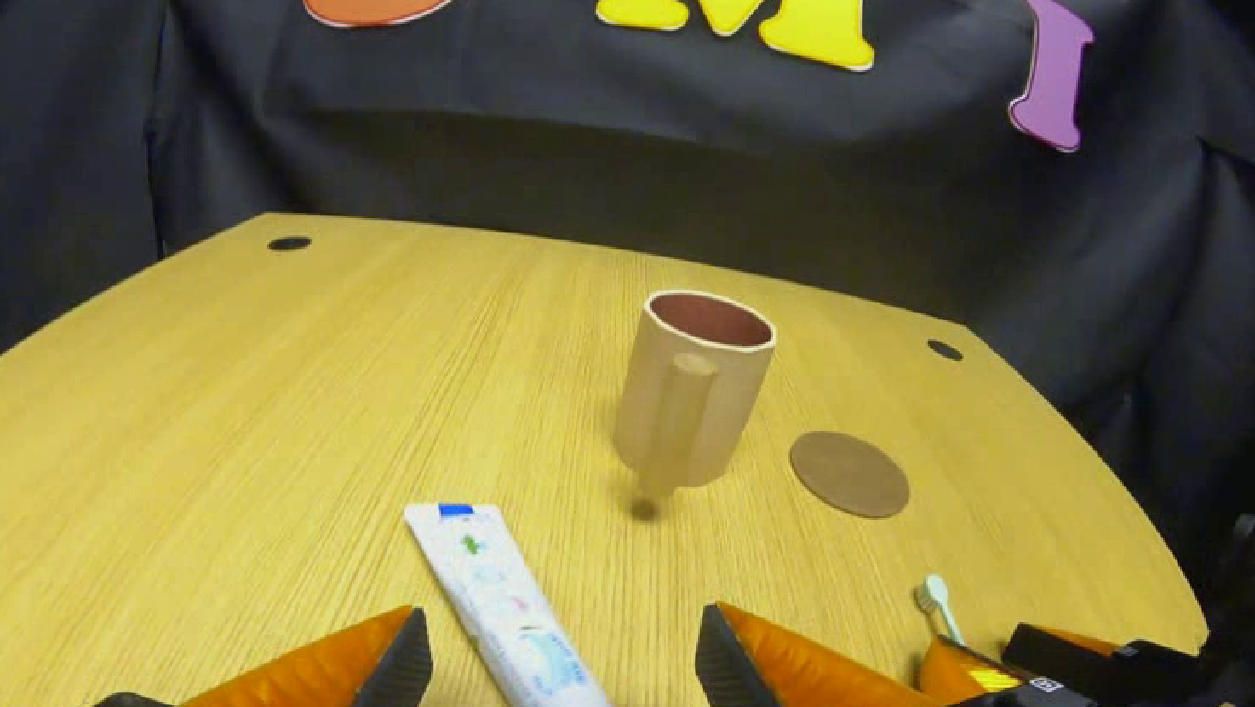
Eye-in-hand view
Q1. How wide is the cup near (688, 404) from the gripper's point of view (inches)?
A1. Maybe 2.7in.

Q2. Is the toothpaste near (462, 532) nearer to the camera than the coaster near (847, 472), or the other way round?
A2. The toothpaste.

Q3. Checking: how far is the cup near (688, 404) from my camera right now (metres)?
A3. It's roughly 0.234m from the lens.

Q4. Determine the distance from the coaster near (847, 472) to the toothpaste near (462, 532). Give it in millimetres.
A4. approx 253mm

